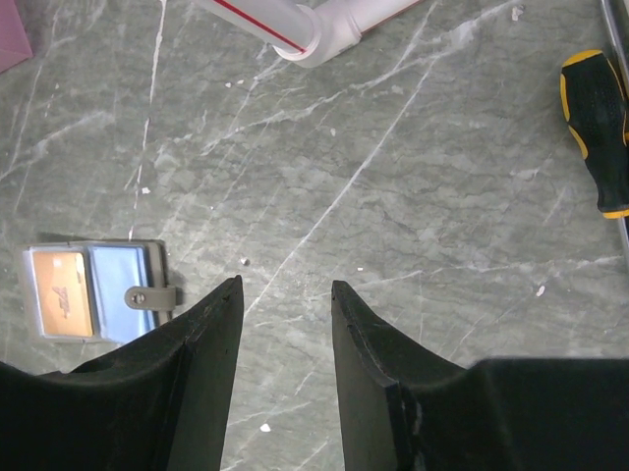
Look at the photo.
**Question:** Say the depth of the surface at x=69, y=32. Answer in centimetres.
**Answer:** 36.5 cm.

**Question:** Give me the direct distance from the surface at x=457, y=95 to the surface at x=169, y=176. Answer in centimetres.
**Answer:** 24.0 cm.

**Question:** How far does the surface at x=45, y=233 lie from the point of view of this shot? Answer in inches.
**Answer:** 16.5 in.

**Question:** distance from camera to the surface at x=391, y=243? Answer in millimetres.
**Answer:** 328 mm.

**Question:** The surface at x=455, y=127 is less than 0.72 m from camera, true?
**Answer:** Yes.

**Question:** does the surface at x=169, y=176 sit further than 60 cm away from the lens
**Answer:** No.

